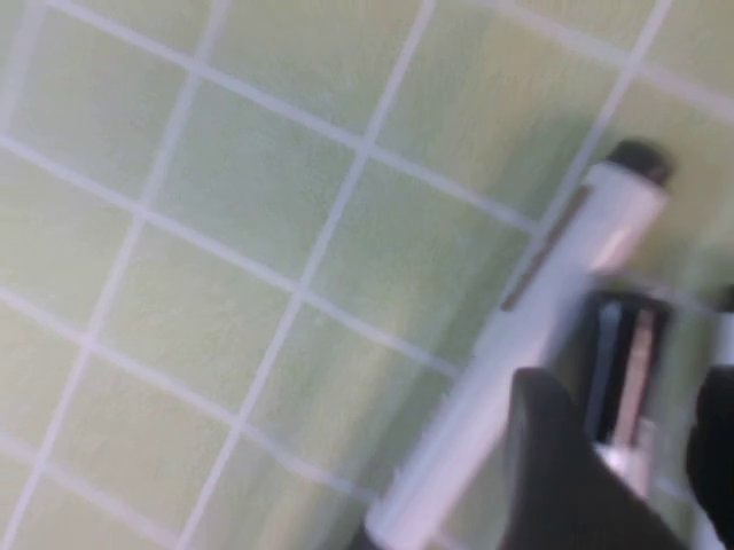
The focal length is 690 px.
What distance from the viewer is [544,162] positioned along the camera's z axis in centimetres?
16.2

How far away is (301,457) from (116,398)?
0.181ft

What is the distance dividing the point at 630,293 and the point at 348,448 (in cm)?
7.9

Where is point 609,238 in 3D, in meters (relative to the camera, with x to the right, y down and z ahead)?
(0.053, -0.009, 0.148)

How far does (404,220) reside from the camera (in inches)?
6.71

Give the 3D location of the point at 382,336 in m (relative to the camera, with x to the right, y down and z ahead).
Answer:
(0.006, 0.014, 0.175)

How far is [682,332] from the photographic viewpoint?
15.9cm

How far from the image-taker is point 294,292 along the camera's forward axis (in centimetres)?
17.9

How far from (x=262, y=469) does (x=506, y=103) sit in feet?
0.37

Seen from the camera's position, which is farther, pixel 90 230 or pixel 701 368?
pixel 90 230

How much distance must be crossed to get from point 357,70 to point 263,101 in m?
0.03

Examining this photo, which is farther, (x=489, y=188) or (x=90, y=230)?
(x=90, y=230)

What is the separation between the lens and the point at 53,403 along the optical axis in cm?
19.8

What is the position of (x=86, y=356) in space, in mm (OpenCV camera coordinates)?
(-76, 21, 195)

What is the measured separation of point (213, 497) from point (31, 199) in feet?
0.32

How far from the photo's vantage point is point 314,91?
0.17 metres

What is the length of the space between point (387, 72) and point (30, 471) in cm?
15.1

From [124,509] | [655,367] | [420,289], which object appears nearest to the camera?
[655,367]

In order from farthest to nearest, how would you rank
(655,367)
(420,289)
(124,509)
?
(124,509), (420,289), (655,367)

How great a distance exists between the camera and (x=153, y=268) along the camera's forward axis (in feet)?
0.61

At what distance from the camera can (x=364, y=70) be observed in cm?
16.8

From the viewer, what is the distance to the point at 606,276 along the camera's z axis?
0.496 feet
